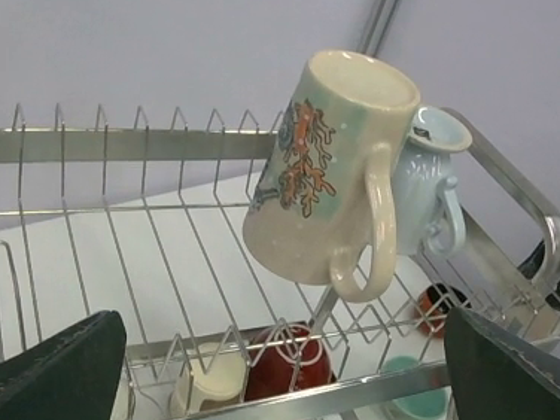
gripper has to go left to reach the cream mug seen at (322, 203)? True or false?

false

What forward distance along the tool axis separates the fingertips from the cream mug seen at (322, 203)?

180 mm

